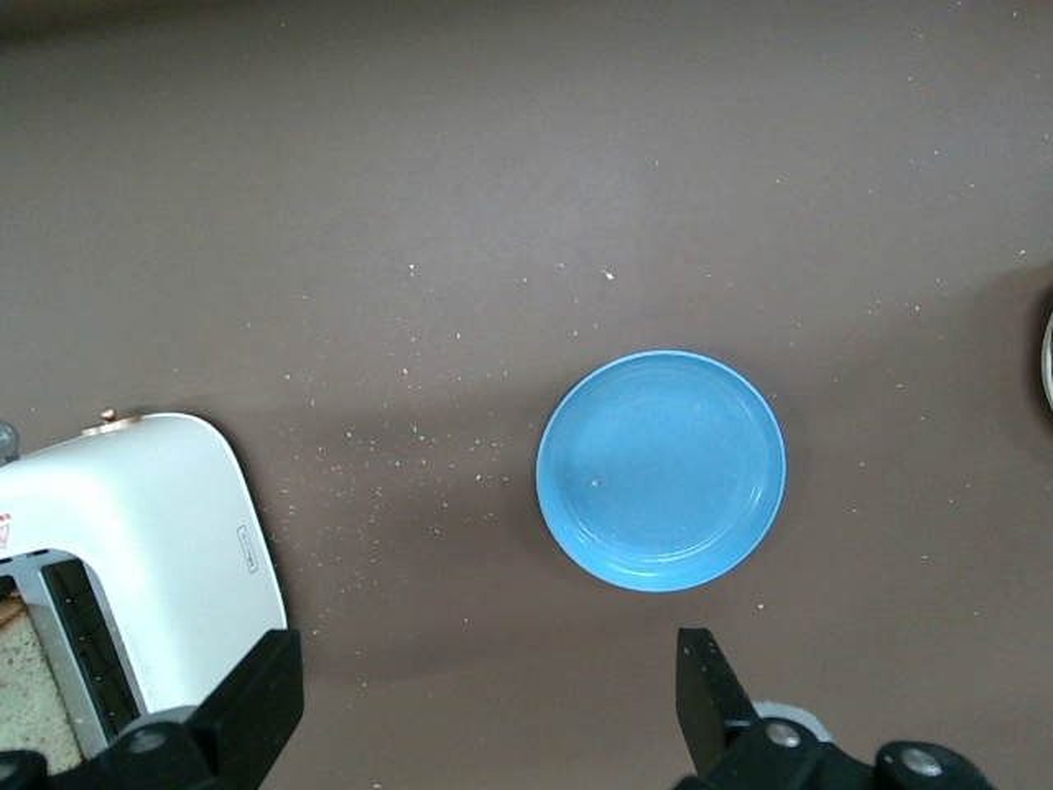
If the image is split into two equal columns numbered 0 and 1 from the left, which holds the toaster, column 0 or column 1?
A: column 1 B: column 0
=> B
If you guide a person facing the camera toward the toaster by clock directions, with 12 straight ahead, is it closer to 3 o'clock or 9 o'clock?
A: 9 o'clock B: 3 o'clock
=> B
